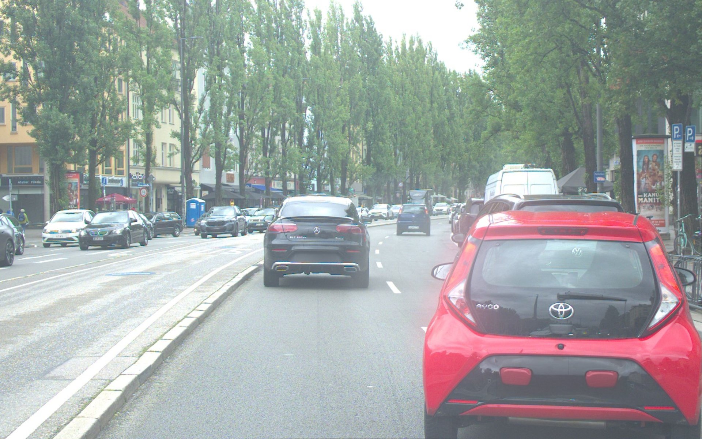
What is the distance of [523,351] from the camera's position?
6987 mm

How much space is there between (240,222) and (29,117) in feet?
63.3

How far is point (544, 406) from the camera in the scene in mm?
6941

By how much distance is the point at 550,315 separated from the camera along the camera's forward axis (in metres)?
7.02

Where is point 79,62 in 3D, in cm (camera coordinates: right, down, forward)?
(-1576, -887, 7333)

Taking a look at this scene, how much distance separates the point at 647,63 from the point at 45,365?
21.5 metres

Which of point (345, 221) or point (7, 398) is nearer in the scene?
point (7, 398)

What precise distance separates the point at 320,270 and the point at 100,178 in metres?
59.9

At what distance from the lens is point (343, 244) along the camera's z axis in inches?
826

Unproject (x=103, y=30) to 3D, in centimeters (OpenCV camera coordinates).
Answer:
(-1436, -1072, 7343)

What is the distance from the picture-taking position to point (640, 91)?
30071 mm

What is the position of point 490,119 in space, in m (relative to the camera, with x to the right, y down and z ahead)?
(8.65, -5.80, 76.64)

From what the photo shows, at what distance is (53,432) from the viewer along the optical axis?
305 inches

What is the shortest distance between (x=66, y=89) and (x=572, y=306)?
2710 inches

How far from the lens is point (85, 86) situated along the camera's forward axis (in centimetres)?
7366

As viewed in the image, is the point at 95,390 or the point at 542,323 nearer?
the point at 542,323

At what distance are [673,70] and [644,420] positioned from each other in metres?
24.0

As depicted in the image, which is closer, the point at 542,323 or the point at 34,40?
the point at 542,323

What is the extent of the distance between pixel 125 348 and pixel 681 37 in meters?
21.9

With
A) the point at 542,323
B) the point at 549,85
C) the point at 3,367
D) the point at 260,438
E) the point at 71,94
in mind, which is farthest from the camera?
the point at 71,94

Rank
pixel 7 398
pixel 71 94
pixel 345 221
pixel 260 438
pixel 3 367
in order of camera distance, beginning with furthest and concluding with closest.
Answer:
pixel 71 94 > pixel 345 221 > pixel 3 367 > pixel 7 398 > pixel 260 438

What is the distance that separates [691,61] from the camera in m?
29.3

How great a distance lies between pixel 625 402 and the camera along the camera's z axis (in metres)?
6.82
